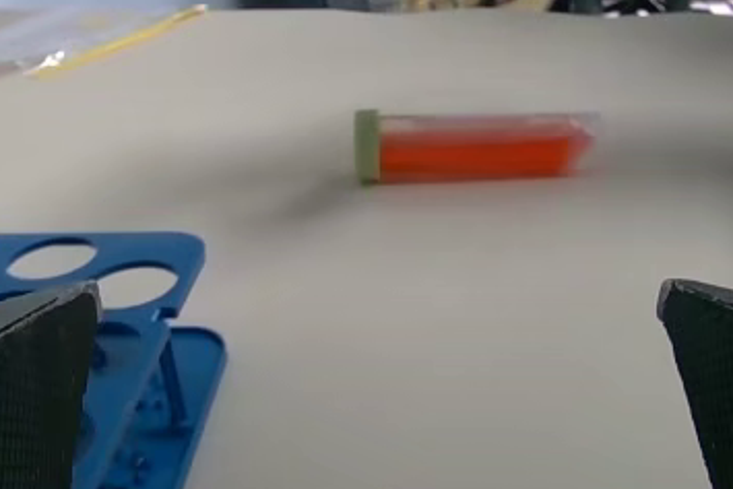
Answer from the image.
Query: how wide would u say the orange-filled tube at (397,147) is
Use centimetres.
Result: 3.1
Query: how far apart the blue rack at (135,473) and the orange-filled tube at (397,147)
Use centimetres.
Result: 21.3
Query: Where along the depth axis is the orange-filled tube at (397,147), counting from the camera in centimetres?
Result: 38.1
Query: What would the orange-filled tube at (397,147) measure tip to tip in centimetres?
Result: 10.9
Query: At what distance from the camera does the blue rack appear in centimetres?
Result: 21.9
